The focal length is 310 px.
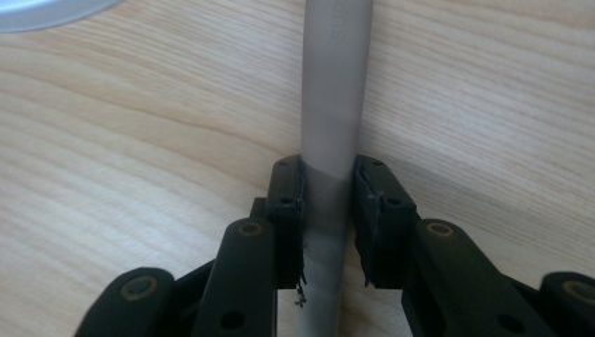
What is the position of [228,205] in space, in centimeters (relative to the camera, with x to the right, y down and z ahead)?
(-2.7, 1.5, 11.8)

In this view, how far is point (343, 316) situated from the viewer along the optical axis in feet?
0.342

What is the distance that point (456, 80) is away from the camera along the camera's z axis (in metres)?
0.117

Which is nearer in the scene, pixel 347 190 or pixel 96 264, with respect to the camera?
pixel 347 190

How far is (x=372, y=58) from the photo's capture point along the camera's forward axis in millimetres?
120

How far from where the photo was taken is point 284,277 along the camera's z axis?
0.080 m

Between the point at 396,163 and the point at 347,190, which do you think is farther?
the point at 396,163

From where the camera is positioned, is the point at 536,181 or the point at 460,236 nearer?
the point at 460,236

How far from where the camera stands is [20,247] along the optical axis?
121 mm

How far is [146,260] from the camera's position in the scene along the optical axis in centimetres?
11.8

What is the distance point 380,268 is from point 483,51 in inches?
3.80

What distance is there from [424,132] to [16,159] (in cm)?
16.5

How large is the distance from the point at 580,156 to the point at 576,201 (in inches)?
0.66

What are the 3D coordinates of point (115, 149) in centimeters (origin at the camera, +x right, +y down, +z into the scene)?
(-7.3, -0.7, 12.3)

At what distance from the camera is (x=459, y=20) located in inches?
4.70

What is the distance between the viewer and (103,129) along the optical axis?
12.4 centimetres

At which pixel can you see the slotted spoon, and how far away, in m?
[334, 84], 0.081 m

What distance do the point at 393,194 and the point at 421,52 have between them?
2.81 inches
